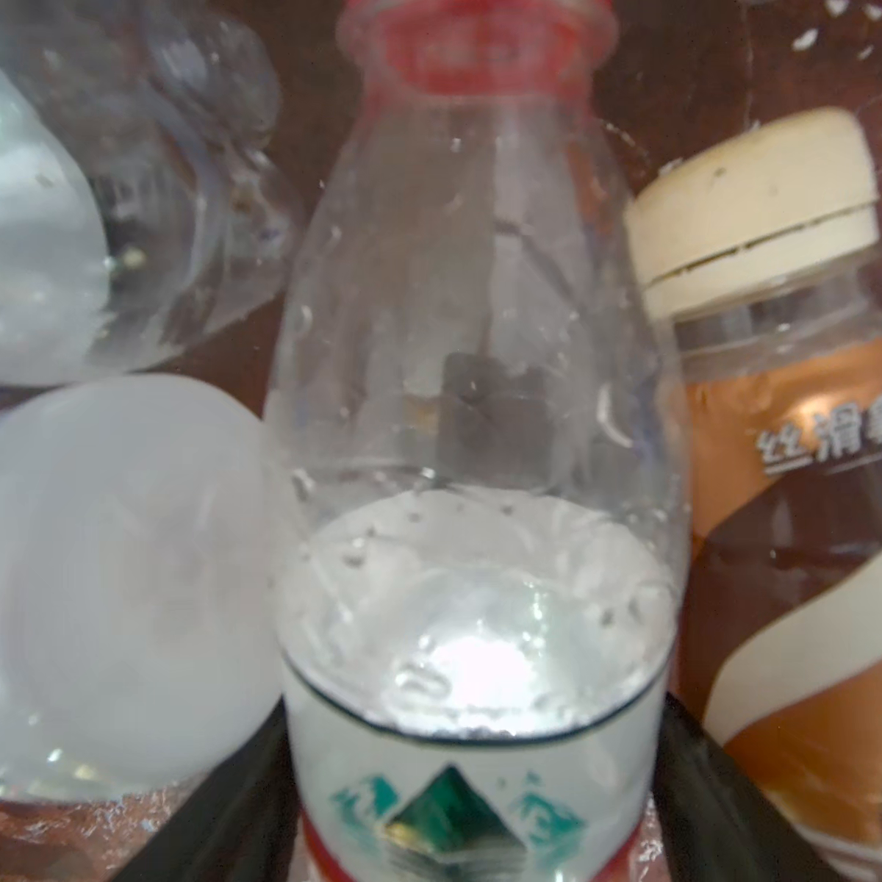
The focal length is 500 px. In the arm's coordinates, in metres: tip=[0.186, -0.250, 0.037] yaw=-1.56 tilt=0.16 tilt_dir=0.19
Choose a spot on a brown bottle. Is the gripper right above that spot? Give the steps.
Brown bottle: at (840, 535)
Spot straight below the gripper: (476, 616)
Gap right in the picture ≈ 0.052 m
Gap up in the picture ≈ 0.042 m
Picture right, in the arm's axes = (cos(yaw), sin(yaw)) = (cos(-1.56), sin(-1.56)) = (0.011, -1.000)
Picture up, in the arm's axes = (-sin(yaw), cos(yaw)) = (1.000, 0.011)
Move = gap right · picture right + gap up · picture up = 0.052 · (0.011, -1.000) + 0.042 · (1.000, 0.011) = (0.043, -0.052) m
New position = tip + move = (0.186, -0.250) + (0.043, -0.052) = (0.229, -0.302) m
Length of the move = √(0.043² + (-0.052)²) = 0.067 m
Lined up (within 0.02 m)? 0.067 ≥ 0.02, so no
